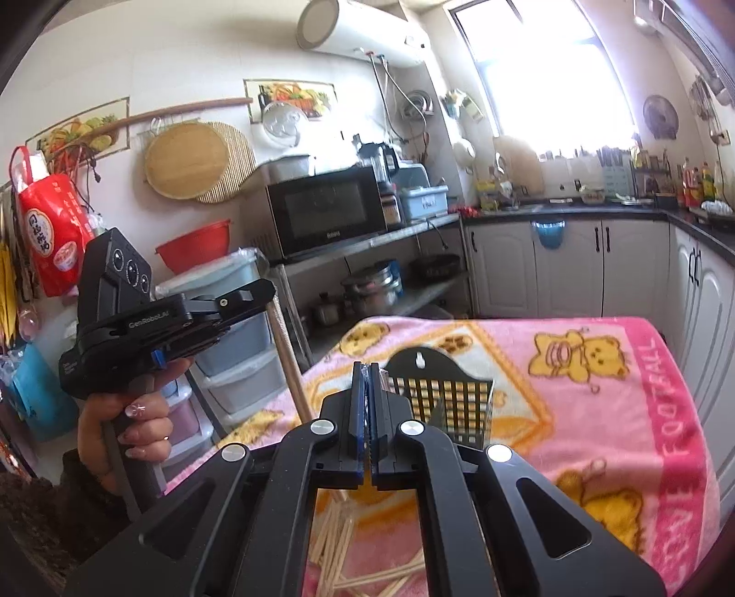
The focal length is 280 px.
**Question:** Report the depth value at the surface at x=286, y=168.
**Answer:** around 86.6 cm

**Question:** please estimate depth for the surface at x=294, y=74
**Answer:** around 116.4 cm

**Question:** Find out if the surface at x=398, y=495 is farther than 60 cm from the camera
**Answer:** nope

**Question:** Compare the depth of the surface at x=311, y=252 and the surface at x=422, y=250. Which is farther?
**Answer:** the surface at x=422, y=250

